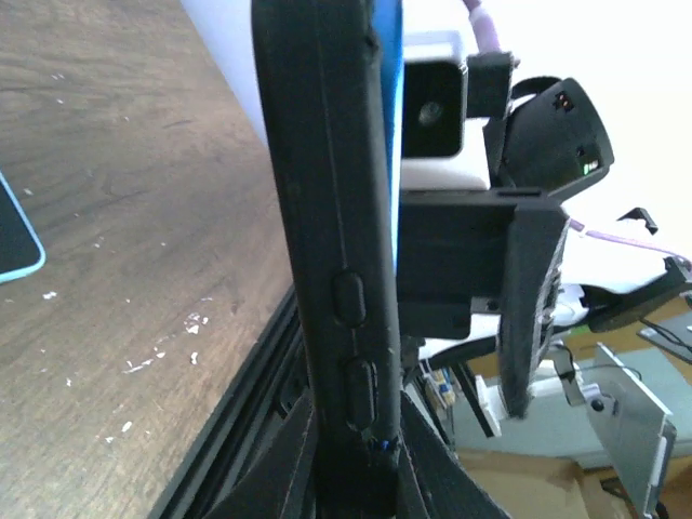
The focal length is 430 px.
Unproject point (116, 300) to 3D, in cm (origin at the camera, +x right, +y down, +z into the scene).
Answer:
(-18.4, 2.9, 33.0)

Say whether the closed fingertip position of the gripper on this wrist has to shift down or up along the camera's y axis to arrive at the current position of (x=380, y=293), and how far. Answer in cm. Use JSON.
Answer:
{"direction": "up", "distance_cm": 3.1}

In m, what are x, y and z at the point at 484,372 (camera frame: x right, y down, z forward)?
(0.494, 0.400, 1.549)

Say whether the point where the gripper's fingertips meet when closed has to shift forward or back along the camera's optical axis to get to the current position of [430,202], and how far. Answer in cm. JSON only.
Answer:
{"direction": "forward", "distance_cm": 8.0}

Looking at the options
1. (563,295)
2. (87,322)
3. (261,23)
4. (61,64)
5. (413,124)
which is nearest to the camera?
(261,23)

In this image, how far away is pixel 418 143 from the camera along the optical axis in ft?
0.557

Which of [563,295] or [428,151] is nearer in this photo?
[428,151]

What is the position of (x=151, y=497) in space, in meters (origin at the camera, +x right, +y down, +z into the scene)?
(-0.139, 0.164, 0.293)

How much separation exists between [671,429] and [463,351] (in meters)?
0.347

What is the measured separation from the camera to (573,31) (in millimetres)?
618

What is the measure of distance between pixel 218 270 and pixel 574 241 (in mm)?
351

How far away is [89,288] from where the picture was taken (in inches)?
12.32

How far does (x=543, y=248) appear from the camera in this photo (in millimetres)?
147

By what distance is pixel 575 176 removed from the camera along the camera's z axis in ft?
0.764

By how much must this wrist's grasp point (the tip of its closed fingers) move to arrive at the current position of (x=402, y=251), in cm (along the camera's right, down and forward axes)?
(2.3, -4.0, 9.3)

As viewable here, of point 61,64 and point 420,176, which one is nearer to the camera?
point 420,176

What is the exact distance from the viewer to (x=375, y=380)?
0.061 m

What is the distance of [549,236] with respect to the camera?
150 millimetres

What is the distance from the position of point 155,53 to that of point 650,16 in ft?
2.226

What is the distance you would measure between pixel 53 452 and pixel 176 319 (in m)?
0.146

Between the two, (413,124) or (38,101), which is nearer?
(413,124)

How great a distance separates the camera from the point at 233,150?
1.976 feet

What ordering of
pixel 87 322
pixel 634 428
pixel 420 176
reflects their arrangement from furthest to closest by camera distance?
pixel 634 428, pixel 87 322, pixel 420 176

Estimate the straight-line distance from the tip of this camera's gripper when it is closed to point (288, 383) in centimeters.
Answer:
40.3

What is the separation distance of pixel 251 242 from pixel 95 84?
23.6 cm

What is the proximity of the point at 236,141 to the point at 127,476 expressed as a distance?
0.467 m

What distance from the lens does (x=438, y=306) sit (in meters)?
0.195
